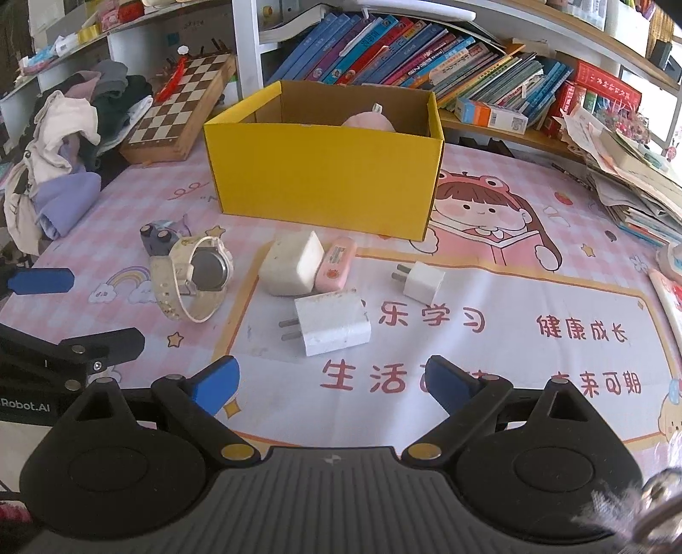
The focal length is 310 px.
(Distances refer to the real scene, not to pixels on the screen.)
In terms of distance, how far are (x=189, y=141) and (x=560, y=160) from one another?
2.416 feet

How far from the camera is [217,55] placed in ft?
1.712

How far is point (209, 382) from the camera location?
0.105 meters

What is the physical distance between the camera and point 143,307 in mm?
274

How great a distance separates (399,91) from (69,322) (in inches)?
20.27

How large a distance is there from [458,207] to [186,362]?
0.359 metres

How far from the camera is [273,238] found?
0.338m

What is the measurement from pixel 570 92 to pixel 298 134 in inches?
24.50

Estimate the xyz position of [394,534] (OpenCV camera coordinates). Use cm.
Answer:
(0.9, 3.6, 3.4)

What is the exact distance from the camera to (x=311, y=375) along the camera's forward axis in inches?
9.12

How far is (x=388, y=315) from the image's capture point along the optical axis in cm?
26.9

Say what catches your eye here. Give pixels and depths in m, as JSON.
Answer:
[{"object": "yellow cardboard box", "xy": [324, 179], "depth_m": 0.302}, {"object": "large white plug", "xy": [333, 324], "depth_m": 0.230}, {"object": "cream block charger", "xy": [292, 264], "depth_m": 0.260}, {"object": "grey toy car", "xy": [160, 239], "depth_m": 0.280}, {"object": "pink case", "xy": [337, 264], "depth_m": 0.283}, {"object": "chessboard", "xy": [183, 111], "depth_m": 0.469}]

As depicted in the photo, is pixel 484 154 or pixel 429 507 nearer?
pixel 429 507

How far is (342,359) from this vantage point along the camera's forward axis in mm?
241

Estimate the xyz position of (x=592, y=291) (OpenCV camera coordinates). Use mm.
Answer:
(312, 9, 283)

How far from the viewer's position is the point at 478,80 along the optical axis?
49.4 centimetres

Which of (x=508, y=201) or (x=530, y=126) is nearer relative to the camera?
(x=508, y=201)

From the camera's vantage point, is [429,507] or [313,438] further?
[313,438]
